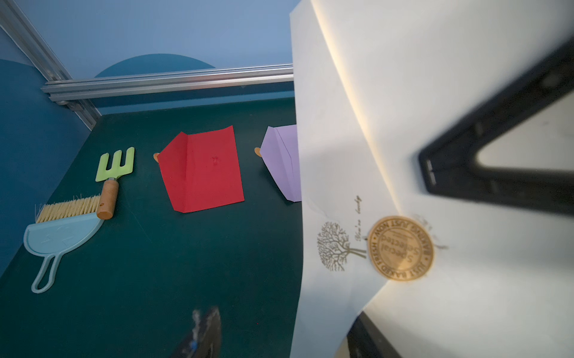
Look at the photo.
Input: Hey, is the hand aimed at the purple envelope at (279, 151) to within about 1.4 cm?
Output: no
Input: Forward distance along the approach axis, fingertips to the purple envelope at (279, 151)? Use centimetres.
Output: about 36.8 cm
